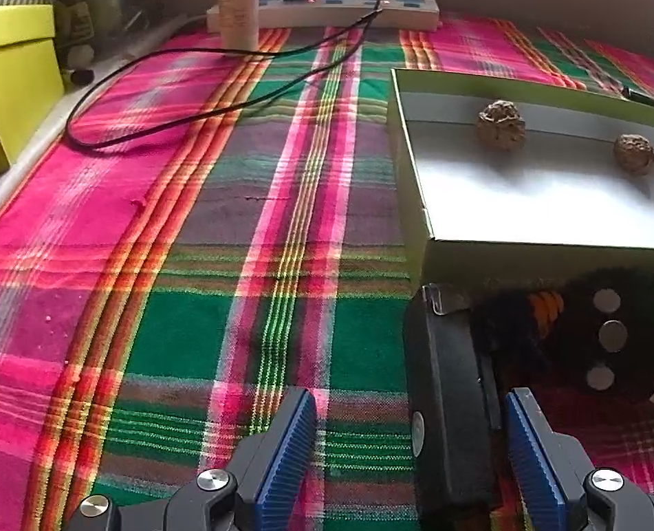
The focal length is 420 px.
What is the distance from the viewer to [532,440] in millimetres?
83

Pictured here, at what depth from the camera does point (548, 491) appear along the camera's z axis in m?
0.067

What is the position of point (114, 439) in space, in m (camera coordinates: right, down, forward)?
(-0.073, 0.055, 0.120)

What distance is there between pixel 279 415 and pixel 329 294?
0.195 feet

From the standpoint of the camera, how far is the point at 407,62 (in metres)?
0.314

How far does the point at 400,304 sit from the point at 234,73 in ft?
0.829

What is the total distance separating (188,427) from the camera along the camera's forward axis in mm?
123

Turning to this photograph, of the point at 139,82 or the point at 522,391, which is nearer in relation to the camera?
the point at 522,391

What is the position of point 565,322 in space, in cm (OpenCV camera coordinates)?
(7.8, 1.8, 12.3)

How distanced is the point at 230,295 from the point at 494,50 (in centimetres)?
36.1

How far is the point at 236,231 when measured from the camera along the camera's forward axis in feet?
0.598

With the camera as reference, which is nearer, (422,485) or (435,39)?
(422,485)

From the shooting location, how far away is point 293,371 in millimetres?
135

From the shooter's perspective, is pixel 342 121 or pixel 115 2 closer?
pixel 342 121

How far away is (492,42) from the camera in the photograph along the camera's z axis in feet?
1.247

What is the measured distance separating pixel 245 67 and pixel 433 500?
332mm

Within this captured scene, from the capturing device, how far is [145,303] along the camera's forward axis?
6.20 inches

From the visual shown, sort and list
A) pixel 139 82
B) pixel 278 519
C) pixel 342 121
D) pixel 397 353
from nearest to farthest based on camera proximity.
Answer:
pixel 278 519, pixel 397 353, pixel 342 121, pixel 139 82

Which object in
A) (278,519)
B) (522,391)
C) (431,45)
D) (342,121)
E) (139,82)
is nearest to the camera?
(278,519)

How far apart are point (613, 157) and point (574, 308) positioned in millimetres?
162

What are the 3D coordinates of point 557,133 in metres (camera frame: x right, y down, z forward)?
(0.143, -0.088, 0.233)

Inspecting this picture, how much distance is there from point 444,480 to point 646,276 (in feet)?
0.353

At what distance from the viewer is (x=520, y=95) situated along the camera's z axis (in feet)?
0.723
